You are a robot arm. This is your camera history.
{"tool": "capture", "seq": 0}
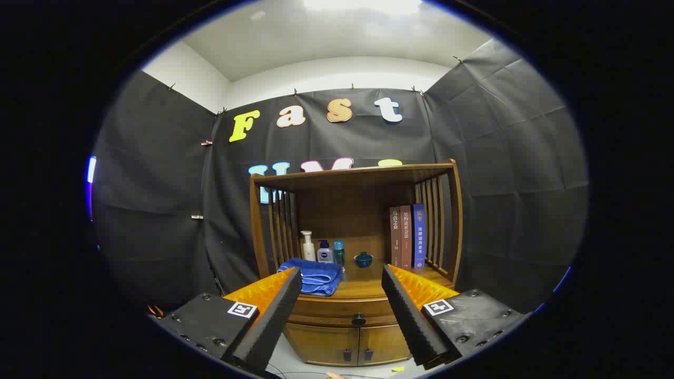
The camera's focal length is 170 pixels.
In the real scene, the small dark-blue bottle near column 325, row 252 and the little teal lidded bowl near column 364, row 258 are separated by 15 cm, point to point.
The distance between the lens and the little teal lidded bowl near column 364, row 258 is 61 cm.
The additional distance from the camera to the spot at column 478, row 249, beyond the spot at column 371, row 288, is 31 cm.
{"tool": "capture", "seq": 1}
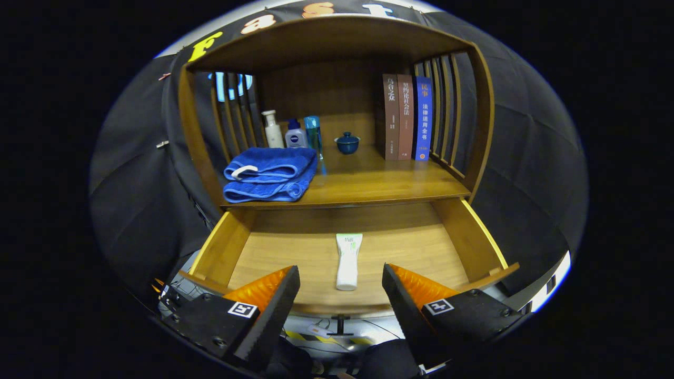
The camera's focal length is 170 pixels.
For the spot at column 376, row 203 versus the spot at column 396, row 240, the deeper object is the spot at column 396, row 240.
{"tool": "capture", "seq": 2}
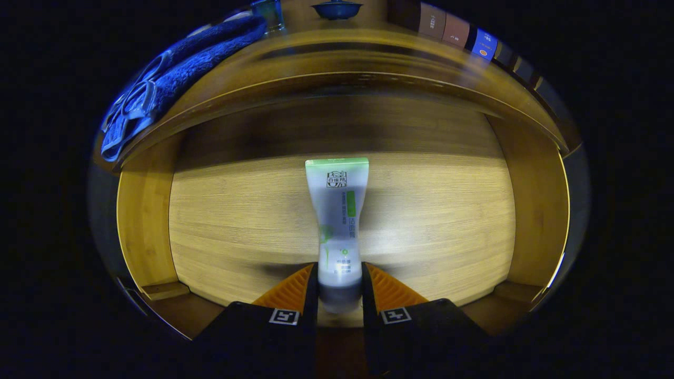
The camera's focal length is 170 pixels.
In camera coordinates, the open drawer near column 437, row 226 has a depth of 14 cm.
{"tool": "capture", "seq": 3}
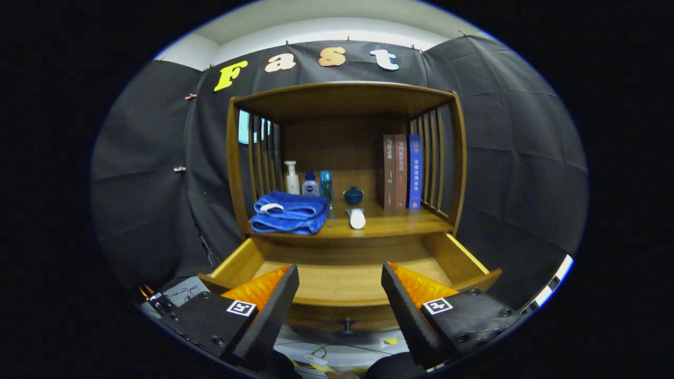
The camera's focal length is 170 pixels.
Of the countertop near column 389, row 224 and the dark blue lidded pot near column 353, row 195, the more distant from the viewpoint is the dark blue lidded pot.
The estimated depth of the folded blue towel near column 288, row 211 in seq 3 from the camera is 40 cm.
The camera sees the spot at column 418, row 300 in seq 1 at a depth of 8 cm.
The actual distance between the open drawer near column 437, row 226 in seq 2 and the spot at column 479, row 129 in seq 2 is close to 17 cm.
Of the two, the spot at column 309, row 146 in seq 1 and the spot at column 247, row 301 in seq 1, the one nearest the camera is the spot at column 247, row 301 in seq 1.
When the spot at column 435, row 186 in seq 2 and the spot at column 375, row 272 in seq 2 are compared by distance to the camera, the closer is the spot at column 375, row 272 in seq 2.
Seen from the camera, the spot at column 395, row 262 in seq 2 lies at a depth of 14 cm.
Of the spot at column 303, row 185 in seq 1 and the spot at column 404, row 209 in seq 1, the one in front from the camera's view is the spot at column 303, row 185 in seq 1.
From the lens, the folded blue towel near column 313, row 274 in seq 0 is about 44 cm away.
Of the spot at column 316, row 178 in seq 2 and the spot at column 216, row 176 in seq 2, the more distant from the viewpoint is the spot at column 216, row 176 in seq 2.
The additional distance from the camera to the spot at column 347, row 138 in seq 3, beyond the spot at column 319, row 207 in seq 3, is 22 cm.
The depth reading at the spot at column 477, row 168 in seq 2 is 15 cm.
